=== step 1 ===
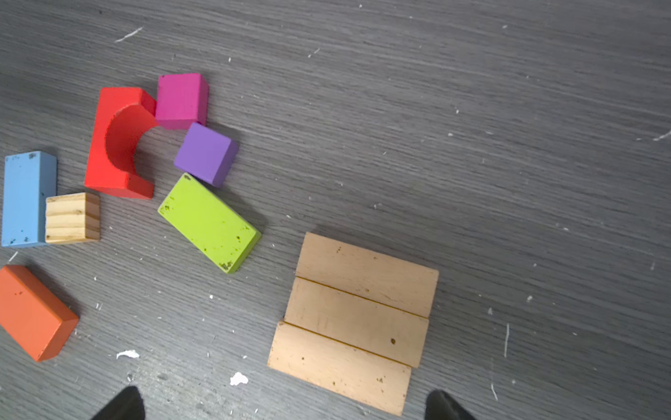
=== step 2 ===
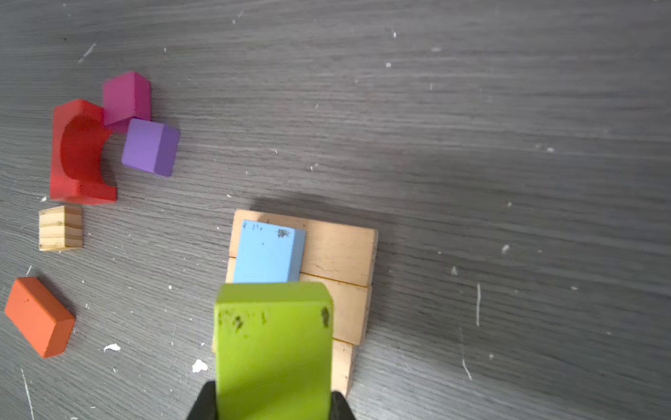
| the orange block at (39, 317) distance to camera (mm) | 196 |
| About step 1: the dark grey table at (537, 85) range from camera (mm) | 212 |
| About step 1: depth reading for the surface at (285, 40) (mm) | 218 |
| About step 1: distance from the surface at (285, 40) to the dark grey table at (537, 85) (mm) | 158 |
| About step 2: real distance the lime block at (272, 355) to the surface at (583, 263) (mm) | 129 |
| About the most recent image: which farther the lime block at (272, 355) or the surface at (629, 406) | surface at (629, 406) |
